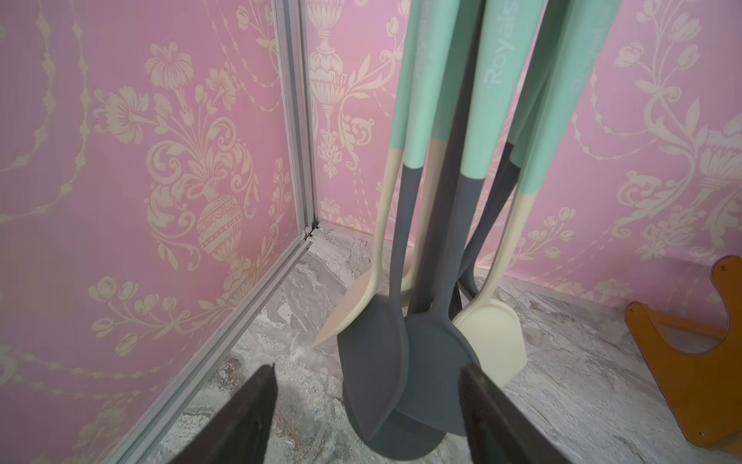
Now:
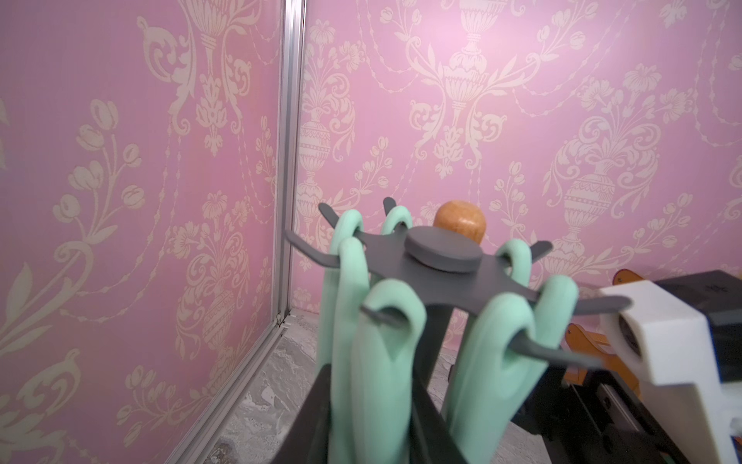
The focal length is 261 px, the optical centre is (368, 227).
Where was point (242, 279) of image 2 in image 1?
[247, 183]
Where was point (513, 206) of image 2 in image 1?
[666, 52]
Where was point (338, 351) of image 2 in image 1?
moved
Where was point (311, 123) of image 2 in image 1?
out of view
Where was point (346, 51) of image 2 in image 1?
out of view
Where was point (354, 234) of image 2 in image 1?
moved
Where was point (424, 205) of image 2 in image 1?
hidden
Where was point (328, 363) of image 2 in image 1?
moved
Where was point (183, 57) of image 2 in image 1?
out of view
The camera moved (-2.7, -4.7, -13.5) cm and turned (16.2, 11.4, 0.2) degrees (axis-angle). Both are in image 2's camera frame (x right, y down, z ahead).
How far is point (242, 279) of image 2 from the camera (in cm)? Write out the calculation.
In image 1: (247, 183)
Lens distortion: small
With the camera's turn undone = (247, 183) rotated by (-16.2, -11.4, -0.2) degrees = (178, 257)
Disparity in x = 178 − 242 = -64 px
Pixels from centre = 178 − 368 = -190 px
Depth = (focal length × move right − pixels from centre × move ahead) ÷ disparity = (261 × (-2.7) − (-190) × (-13.5)) ÷ (-64) = (-704.7 − 2565) ÷ (-64) = -3269.7 ÷ (-64) = 51.1 cm
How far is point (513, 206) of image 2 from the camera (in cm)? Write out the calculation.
In image 1: (666, 52)
Lens distortion: small, but non-square pixels can throw off triangulation
Estimated depth ≈ 52.4 cm
